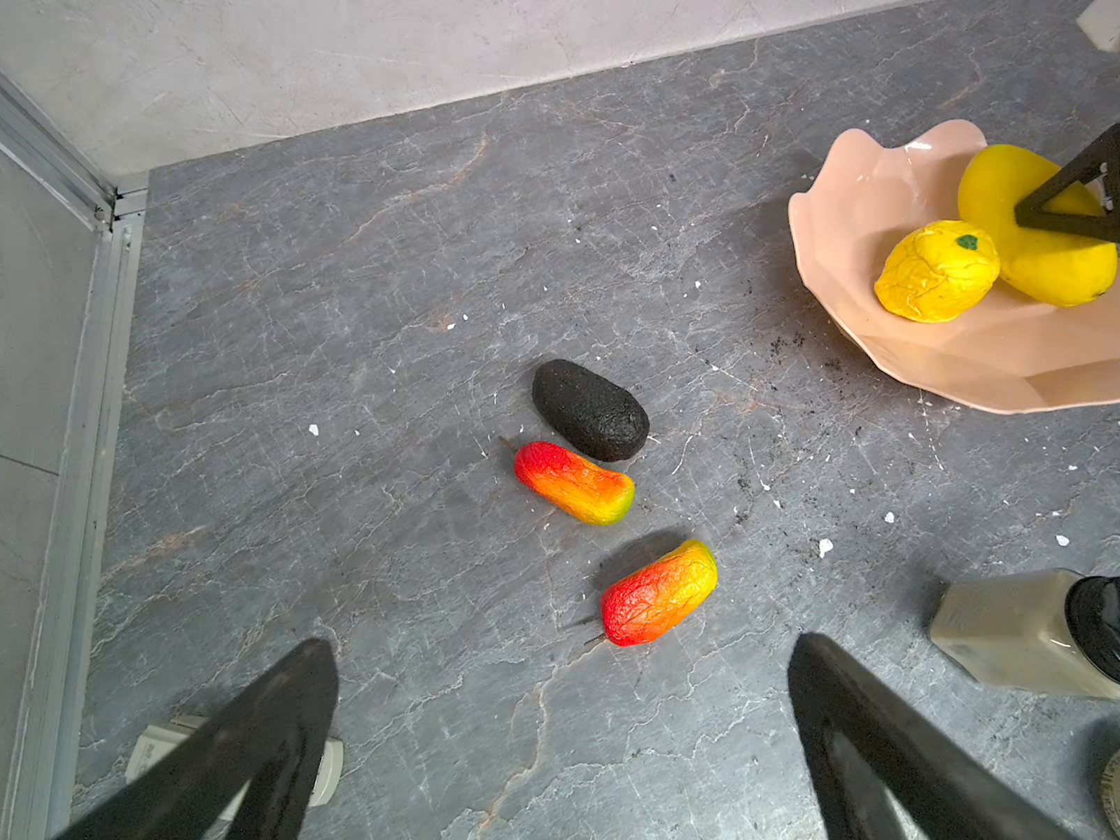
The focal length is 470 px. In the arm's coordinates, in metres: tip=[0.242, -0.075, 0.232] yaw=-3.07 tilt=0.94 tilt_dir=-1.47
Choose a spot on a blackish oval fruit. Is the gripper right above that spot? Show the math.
Blackish oval fruit: at (590, 409)
Where the gripper would land: (574, 669)
Offset right in the image ~ 0.014 m
Offset up in the image ~ 0.146 m
Image right, in the arm's axes = (cos(yaw), sin(yaw)) = (cos(-3.07), sin(-3.07)) = (-0.997, -0.072)
Image up, in the arm's axes = (-sin(yaw), cos(yaw)) = (0.072, -0.997)
Move = offset right * image right + offset up * image up = 0.014 * (-0.997, -0.072) + 0.146 * (0.072, -0.997) = (-0.003, -0.147) m
Target = tip + move = (0.242, -0.075) + (-0.003, -0.147) = (0.239, -0.222) m
Length of the move = sqrt((-0.003)**2 + (-0.147)**2) = 0.147 m
Lined up (within 0.02 m)? 0.147 >= 0.02, so no
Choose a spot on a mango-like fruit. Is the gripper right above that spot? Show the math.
Mango-like fruit: at (590, 491)
Where the gripper would land: (574, 669)
Offset right in the image ~ 0.013 m
Offset up in the image ~ 0.097 m
Image right, in the arm's axes = (cos(yaw), sin(yaw)) = (cos(-3.07), sin(-3.07)) = (-0.997, -0.072)
Image up, in the arm's axes = (-sin(yaw), cos(yaw)) = (0.072, -0.997)
Move = offset right * image right + offset up * image up = 0.013 * (-0.997, -0.072) + 0.097 * (0.072, -0.997) = (-0.006, -0.098) m
Target = tip + move = (0.242, -0.075) + (-0.006, -0.098) = (0.236, -0.173) m
Length of the move = sqrt((-0.006)**2 + (-0.098)**2) = 0.098 m
Lined up (within 0.02 m)? 0.098 >= 0.02, so no
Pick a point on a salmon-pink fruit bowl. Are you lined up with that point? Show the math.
Salmon-pink fruit bowl: at (1020, 357)
Where the gripper would land: (574, 669)
Offset right in the image ~ 0.344 m
Offset up in the image ~ 0.195 m
Image right, in the arm's axes = (cos(yaw), sin(yaw)) = (cos(-3.07), sin(-3.07)) = (-0.997, -0.072)
Image up, in the arm's axes = (-sin(yaw), cos(yaw)) = (0.072, -0.997)
Move = offset right * image right + offset up * image up = 0.344 * (-0.997, -0.072) + 0.195 * (0.072, -0.997) = (-0.329, -0.219) m
Target = tip + move = (0.242, -0.075) + (-0.329, -0.219) = (-0.087, -0.294) m
Length of the move = sqrt((-0.329)**2 + (-0.219)**2) = 0.395 m
Lined up (within 0.02 m)? 0.395 >= 0.02, so no
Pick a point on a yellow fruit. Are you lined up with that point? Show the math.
Yellow fruit: at (1057, 267)
Where the gripper would land: (574, 669)
Offset right in the image ~ 0.336 m
Offset up in the image ~ 0.227 m
Image right, in the arm's axes = (cos(yaw), sin(yaw)) = (cos(-3.07), sin(-3.07)) = (-0.997, -0.072)
Image up, in the arm's axes = (-sin(yaw), cos(yaw)) = (0.072, -0.997)
Move = offset right * image right + offset up * image up = 0.336 * (-0.997, -0.072) + 0.227 * (0.072, -0.997) = (-0.319, -0.251) m
Target = tip + move = (0.242, -0.075) + (-0.319, -0.251) = (-0.077, -0.326) m
Length of the move = sqrt((-0.319)**2 + (-0.251)**2) = 0.406 m
Lined up (within 0.02 m)? 0.406 >= 0.02, so no
